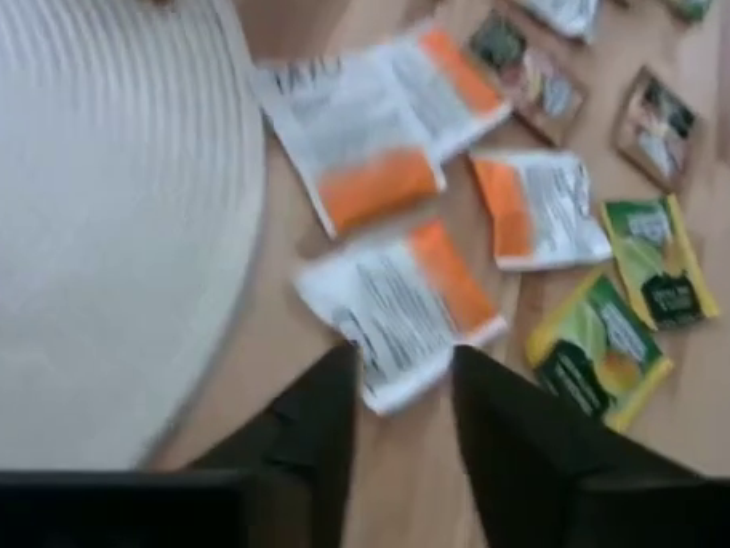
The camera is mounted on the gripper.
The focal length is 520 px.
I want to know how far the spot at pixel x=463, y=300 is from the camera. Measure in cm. 23.1 centimetres
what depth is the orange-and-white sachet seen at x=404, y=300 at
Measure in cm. 21.9 centimetres
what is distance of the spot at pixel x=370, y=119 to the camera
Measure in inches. 9.5 inches
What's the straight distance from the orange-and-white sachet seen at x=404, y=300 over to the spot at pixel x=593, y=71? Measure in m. 0.210 metres
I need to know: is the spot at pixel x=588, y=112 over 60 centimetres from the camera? no
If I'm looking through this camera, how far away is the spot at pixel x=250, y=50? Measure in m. 0.226 metres
